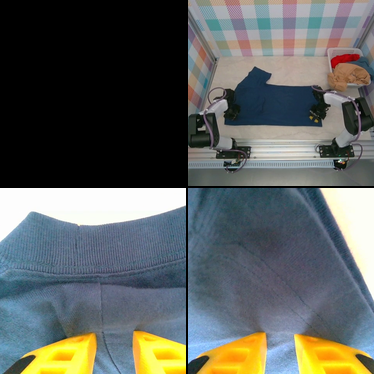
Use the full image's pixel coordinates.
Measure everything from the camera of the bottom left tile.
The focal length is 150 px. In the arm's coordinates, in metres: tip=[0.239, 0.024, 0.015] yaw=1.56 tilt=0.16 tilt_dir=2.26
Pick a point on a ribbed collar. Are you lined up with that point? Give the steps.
Ribbed collar: at (118, 246)
Spot straight below the gripper: (113, 339)
Gap right in the image ≈ 0.003 m
Gap up in the image ≈ 0.054 m
Image right, in the arm's axes = (cos(yaw), sin(yaw)) = (cos(1.56), sin(1.56)) = (0.011, 1.000)
Image up, in the arm's axes = (-sin(yaw), cos(yaw)) = (-1.000, 0.011)
Move = gap right * image right + gap up * image up = 0.003 * (0.011, 1.000) + 0.054 * (-1.000, 0.011) = (-0.054, 0.004) m
Target = tip + move = (0.239, 0.024) + (-0.054, 0.004) = (0.185, 0.028) m
Distance to move = sqrt((-0.054)^2 + 0.004^2) = 0.054 m
Lined up (within 0.02 m)? 0.054 >= 0.02, so no
